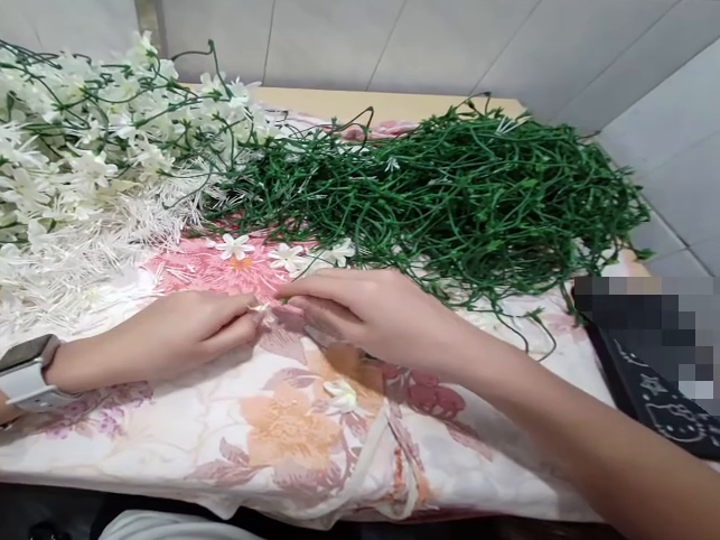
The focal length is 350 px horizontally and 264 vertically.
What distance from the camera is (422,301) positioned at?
217mm

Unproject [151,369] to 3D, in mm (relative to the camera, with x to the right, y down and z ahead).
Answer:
(-112, 74, 167)

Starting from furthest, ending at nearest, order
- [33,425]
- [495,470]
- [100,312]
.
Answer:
[495,470]
[100,312]
[33,425]

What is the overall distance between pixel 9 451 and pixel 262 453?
162 mm

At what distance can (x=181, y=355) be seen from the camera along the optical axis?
17.7 centimetres

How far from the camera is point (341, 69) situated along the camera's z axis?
54.4cm

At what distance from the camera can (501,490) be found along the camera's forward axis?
0.250 metres

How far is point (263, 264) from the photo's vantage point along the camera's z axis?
303 millimetres

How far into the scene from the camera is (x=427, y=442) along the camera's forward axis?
24.6cm

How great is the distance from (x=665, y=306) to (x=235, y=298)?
1.145 ft

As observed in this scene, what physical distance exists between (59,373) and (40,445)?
7.9 cm

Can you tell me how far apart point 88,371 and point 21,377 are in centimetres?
3.3

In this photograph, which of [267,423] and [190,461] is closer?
[190,461]

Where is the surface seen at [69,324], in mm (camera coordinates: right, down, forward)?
(-206, 49, 202)

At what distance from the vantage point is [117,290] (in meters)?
0.237

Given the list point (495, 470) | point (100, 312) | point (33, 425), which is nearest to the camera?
point (33, 425)

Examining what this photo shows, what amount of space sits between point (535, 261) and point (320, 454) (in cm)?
28.2

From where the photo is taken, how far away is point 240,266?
11.57 inches

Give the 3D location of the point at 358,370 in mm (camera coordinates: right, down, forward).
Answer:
(0, 96, 263)

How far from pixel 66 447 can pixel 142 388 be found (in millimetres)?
65

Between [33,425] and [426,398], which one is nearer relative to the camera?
[33,425]

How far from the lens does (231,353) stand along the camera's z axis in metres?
0.239
